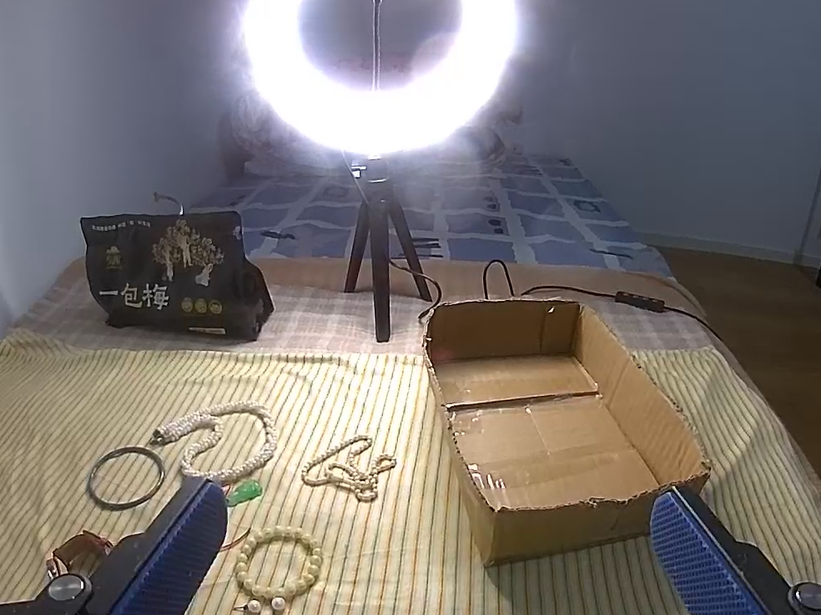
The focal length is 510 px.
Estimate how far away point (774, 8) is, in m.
1.337
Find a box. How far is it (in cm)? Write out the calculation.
Location: (566, 442)
Opposite edges: (453, 443), (661, 391)
Size in pixels = sqrt((661 - 453)**2 + (443 - 391)**2) = 214 px
Actual size ~ 17.8 cm
Depth = focal length * actual size / size in pixels = 510 * 17.8 / 214 = 42.4 cm
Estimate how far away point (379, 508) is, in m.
0.358
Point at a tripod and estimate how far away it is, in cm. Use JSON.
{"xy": [381, 205], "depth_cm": 55.4}
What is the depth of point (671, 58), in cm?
151.3
